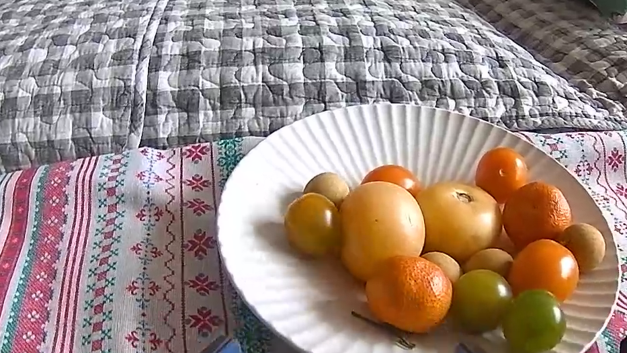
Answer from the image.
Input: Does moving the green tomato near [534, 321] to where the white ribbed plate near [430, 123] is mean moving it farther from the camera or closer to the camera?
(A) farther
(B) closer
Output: (A)
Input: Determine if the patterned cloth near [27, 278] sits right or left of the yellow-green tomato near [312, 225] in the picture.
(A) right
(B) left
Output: (B)
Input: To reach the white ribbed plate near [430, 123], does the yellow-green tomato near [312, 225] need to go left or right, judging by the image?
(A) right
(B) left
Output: (A)
